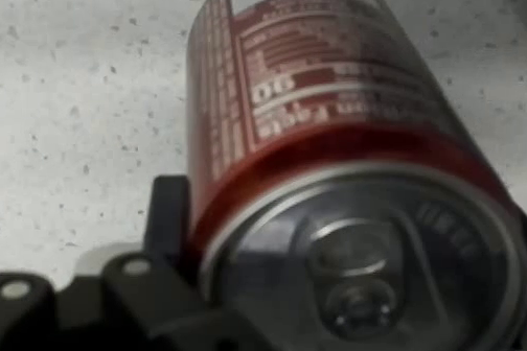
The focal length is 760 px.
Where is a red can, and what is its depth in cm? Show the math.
Pixel: (360, 244)
Endpoints: (198, 274), (453, 112)
Apparent span = sqrt((453 - 198)^2 + (274 - 112)^2) = 302 px
True span ≈ 5.5 cm
Distance from the camera = focal length * true span / apparent span = 760 * 5.5 / 302 = 13.8 cm
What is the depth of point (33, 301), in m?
0.11
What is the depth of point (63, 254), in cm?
29.5
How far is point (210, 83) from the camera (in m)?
0.17
